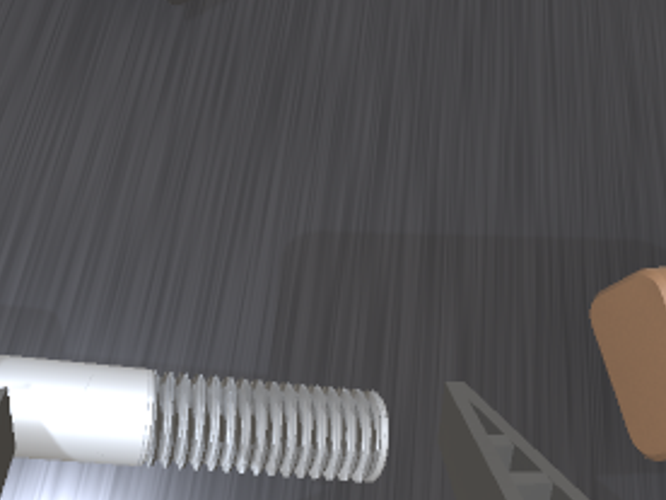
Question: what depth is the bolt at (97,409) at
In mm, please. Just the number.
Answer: 120

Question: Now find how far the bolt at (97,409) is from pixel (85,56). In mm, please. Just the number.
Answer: 85

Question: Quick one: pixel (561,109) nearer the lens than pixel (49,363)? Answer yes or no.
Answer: no

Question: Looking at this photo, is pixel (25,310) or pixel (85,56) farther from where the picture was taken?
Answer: pixel (85,56)

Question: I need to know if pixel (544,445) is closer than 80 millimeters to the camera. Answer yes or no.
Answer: no

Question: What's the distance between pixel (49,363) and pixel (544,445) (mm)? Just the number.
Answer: 102

